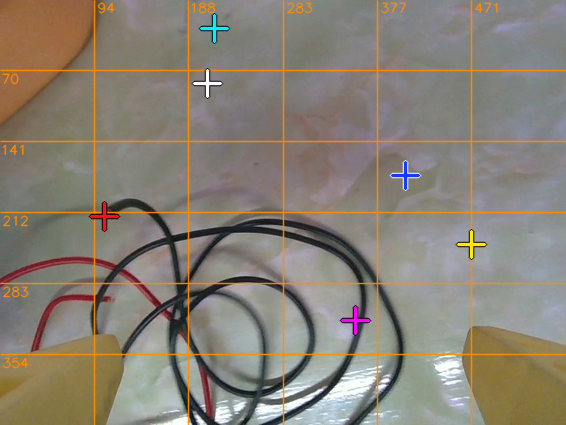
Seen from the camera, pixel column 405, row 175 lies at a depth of 17 cm.
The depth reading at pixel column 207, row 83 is 19 cm.
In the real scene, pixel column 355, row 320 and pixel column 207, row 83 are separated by 15 cm, point to point.
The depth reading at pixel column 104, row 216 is 19 cm.
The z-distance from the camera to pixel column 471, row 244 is 17 cm.
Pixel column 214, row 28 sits 18 cm from the camera.
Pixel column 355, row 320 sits 18 cm from the camera.
